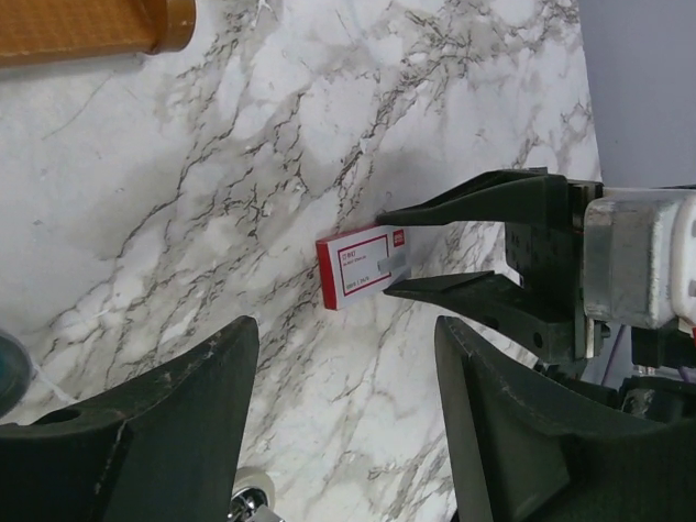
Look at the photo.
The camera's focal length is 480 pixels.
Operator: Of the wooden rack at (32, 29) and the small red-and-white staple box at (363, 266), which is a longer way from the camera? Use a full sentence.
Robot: Comparing how far the wooden rack at (32, 29) and the small red-and-white staple box at (363, 266) are from the camera, the farther is the small red-and-white staple box.
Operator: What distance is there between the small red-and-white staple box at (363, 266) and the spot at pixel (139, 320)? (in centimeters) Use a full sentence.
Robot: The actual distance between the small red-and-white staple box at (363, 266) and the spot at pixel (139, 320) is close to 12.6 cm.
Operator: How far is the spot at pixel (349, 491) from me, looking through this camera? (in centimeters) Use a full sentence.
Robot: The distance from the camera to the spot at pixel (349, 491) is 30.0 cm.
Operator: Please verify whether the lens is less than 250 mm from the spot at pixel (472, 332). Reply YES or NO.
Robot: YES
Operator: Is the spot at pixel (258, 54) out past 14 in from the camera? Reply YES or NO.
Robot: NO
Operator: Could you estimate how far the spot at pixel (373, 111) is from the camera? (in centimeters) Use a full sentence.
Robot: The spot at pixel (373, 111) appears at a camera distance of 28.8 cm.
